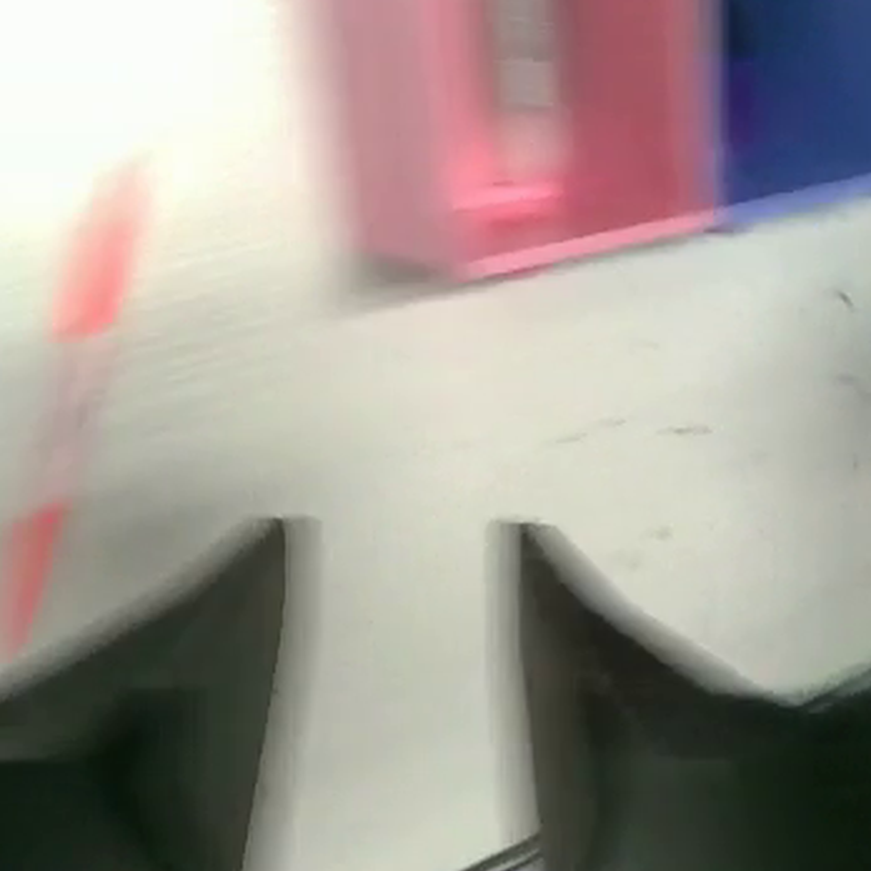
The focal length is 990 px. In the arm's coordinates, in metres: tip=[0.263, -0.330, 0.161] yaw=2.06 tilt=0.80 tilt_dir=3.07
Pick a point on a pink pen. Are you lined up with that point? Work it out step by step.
Pink pen: at (66, 399)
Going straight down, the gripper lands at: (169, 386)
Offset right in the picture ≈ -0.028 m
Offset up in the picture ≈ -0.001 m
Picture right, in the arm's axes = (cos(yaw), sin(yaw)) = (cos(2.06), sin(2.06)) = (-0.470, 0.883)
Picture up, in the arm's axes = (-sin(yaw), cos(yaw)) = (-0.883, -0.470)
Move = offset right × picture right + offset up × picture up = -0.028 × (-0.470, 0.883) + (-0.001) × (-0.883, -0.470) = (0.014, -0.024) m
Goal = tip + move = (0.263, -0.330) + (0.014, -0.024) = (0.277, -0.354) m
Distance to move = √(0.014² + (-0.024)²) = 0.028 m
Lined up (within 0.02 m)? 0.028 ≥ 0.02, so no
